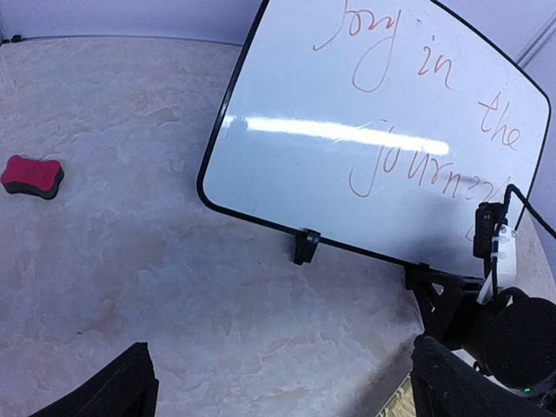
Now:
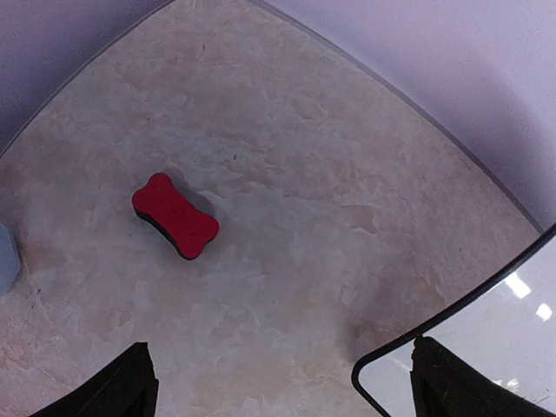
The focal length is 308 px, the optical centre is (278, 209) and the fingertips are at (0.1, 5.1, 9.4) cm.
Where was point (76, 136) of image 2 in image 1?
out of view
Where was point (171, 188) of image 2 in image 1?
[21, 159]
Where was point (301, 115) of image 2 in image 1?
[94, 83]
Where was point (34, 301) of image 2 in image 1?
out of view
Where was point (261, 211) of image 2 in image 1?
[89, 146]
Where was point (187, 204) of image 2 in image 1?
[35, 162]
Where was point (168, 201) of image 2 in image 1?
[22, 167]
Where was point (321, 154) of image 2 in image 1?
[117, 96]
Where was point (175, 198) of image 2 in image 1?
[25, 163]
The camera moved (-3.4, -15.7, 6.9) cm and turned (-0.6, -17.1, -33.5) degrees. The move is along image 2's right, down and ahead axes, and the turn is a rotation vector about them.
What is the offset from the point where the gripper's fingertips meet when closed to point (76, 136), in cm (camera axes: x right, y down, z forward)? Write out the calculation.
Match in image 1: out of view, so can't triangulate
Depth by eye ≈ 23.8 cm
Right of the camera ≈ -18.9 cm
Down from the camera ≈ -6.7 cm
From the fingertips = (right, down, depth) - fingertips = (-18.9, -6.7, 23.8) - (0.1, 5.1, 9.4) = (-19.0, -11.8, 14.4) cm
If I closed now, would that point be between the fingertips? no
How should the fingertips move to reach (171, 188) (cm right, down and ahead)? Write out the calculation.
Match in image 1: (21, 159)
Lens distortion: too large to triangulate
Depth by eye ≈ 23.2 cm
Right of the camera ≈ -8.5 cm
Down from the camera ≈ -1.6 cm
From the fingertips = (right, down, depth) - fingertips = (-8.5, -1.6, 23.2) - (0.1, 5.1, 9.4) = (-8.6, -6.7, 13.8) cm
If I closed now, would that point be between the fingertips? no
